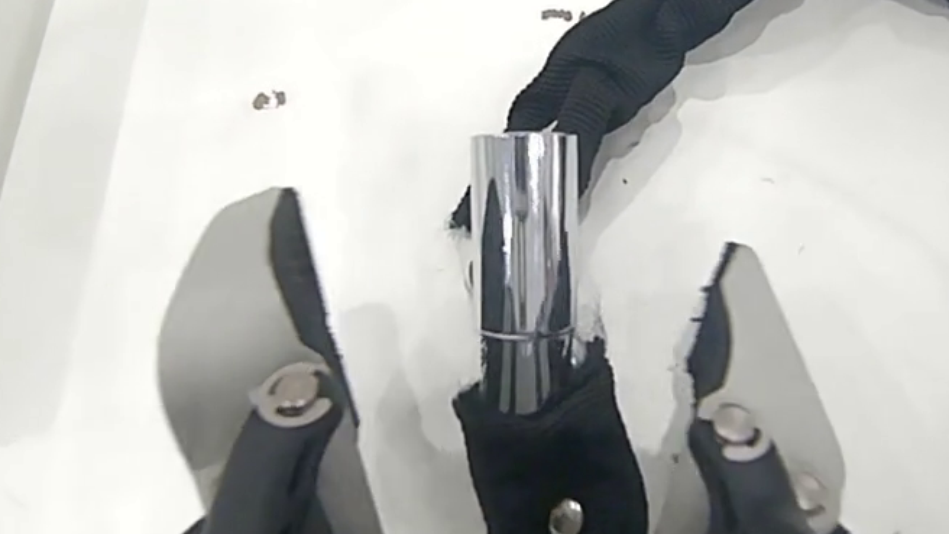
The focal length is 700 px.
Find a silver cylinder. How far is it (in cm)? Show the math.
Location: (528, 187)
Opposite edges: (523, 132), (531, 411)
Size in the image = √((531 - 523)² + (411 - 132)²) = 279 px
Real size ≈ 4.6 cm
Depth = focal length · real size / size in the image = 700 · 4.6 / 279 = 11.5 cm
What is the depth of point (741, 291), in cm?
12.1
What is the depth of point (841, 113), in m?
0.156
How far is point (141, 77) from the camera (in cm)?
19.2
